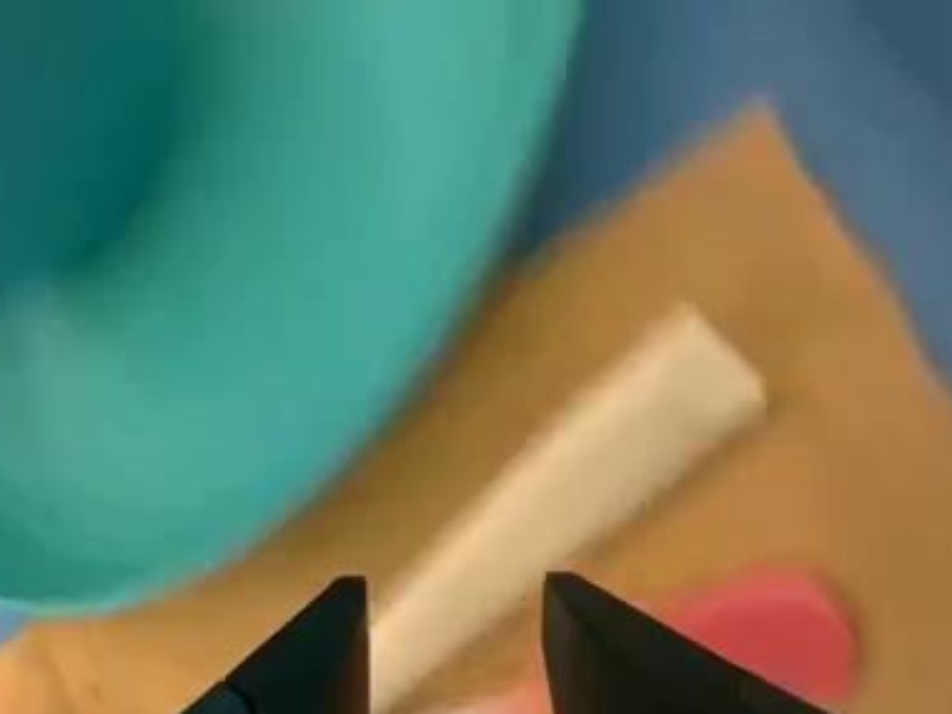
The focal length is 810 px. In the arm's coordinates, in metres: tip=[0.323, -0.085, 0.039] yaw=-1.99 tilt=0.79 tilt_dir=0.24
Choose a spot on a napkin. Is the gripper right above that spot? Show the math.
Napkin: at (820, 326)
Where the gripper would land: (558, 616)
Error right in the picture ~ 0.047 m
Error up in the picture ~ 0.046 m
Picture right, in the arm's axes = (cos(yaw), sin(yaw)) = (cos(-1.99), sin(-1.99)) = (-0.407, -0.913)
Picture up, in the arm's axes = (-sin(yaw), cos(yaw)) = (0.913, -0.407)
Move = error right * picture right + error up * picture up = 0.047 * (-0.407, -0.913) + 0.046 * (0.913, -0.407) = (0.023, -0.062) m
Goal = tip + move = (0.323, -0.085) + (0.023, -0.062) = (0.346, -0.147) m
Distance to move = sqrt(0.023**2 + (-0.062)**2) = 0.066 m
Lined up (within 0.02 m)? 0.066 >= 0.02, so no
